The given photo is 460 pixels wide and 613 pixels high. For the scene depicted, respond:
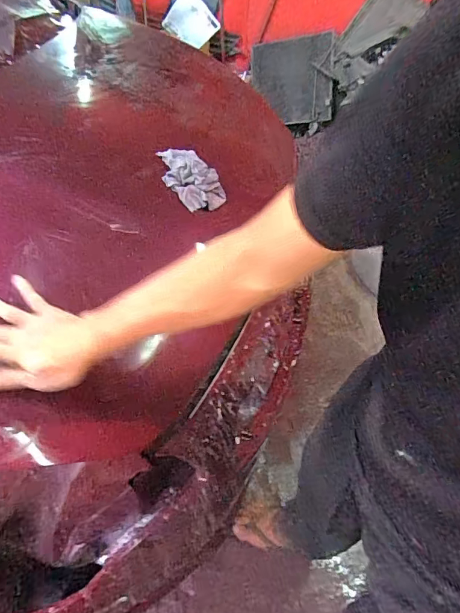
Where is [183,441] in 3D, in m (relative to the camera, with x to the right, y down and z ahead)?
(-0.075, 0.198, 0.627)

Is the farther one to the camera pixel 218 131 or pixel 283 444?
pixel 283 444

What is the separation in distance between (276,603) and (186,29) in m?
2.466

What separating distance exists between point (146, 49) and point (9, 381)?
93.5cm

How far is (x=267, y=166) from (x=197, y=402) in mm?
617

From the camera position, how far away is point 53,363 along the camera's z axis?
0.485 m

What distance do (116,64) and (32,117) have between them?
1.057 ft

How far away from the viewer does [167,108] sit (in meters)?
0.912

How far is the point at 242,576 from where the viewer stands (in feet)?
3.825

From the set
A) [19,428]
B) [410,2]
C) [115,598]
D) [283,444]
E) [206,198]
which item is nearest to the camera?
[19,428]

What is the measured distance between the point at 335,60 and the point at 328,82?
0.324 feet

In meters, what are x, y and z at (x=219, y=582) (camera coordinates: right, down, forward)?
(-0.039, 0.723, 1.153)

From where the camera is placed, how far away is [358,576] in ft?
3.807

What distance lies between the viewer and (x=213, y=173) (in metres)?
0.783

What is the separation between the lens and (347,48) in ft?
5.986

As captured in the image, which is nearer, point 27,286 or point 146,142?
point 27,286

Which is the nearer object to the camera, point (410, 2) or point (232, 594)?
point (232, 594)

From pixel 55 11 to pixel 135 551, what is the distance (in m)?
1.317

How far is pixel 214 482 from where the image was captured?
690 millimetres

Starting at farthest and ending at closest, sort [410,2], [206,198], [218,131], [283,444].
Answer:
1. [410,2]
2. [283,444]
3. [218,131]
4. [206,198]

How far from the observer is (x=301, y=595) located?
1150 mm

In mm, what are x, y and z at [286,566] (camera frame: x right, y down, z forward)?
(140, 687, 1180)

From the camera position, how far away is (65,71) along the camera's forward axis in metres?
0.859
